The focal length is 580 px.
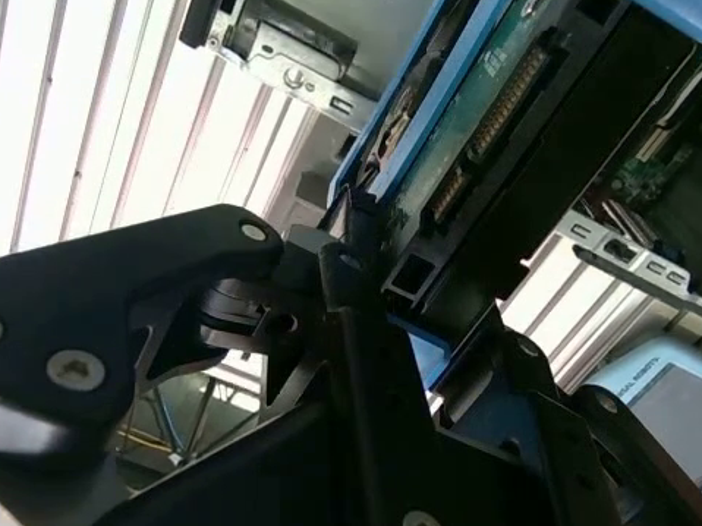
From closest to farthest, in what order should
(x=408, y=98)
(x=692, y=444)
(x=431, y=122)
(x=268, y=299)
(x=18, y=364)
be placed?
(x=18, y=364), (x=268, y=299), (x=431, y=122), (x=408, y=98), (x=692, y=444)

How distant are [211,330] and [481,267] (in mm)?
58

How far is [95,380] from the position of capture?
6.9 centimetres

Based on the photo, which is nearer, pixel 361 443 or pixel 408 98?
pixel 361 443

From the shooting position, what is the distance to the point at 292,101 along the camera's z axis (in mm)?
469

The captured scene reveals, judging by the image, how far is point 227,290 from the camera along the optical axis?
4.20 inches

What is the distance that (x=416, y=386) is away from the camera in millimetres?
87

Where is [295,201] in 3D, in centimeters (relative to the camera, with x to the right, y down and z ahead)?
(-4.4, -4.9, 47.1)

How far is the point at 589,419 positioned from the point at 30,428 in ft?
0.323

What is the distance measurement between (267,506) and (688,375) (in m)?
0.590

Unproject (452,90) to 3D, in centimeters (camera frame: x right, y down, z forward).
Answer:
(2.4, -4.2, 14.1)

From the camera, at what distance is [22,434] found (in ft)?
0.205

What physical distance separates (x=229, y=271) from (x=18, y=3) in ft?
1.490

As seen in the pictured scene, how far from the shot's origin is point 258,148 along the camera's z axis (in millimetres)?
491

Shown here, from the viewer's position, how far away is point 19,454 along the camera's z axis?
6.4 centimetres

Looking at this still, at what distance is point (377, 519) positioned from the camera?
6.3 centimetres

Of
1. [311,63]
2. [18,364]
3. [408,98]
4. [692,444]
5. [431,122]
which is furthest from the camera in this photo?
[692,444]

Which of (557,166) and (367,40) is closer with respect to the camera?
(557,166)

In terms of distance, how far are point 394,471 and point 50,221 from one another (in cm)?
54.9

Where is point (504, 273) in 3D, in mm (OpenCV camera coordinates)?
(33, 2, 125)

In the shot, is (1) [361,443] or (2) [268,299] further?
(2) [268,299]

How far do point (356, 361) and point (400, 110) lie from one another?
117 mm

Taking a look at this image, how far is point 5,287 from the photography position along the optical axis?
0.244ft
